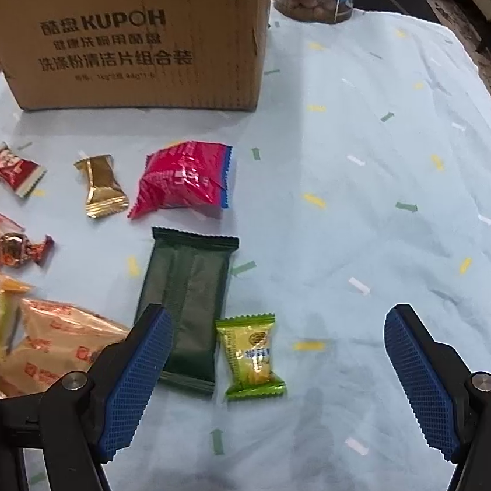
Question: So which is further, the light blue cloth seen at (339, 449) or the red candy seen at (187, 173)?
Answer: red candy

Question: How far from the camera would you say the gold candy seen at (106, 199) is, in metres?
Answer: 0.222

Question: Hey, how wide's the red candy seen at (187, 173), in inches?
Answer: 1.5

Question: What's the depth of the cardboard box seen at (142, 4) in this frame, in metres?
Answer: 0.196

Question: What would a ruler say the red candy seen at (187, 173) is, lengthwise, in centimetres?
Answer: 5.7

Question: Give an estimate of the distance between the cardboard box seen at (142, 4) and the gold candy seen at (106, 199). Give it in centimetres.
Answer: 13.3

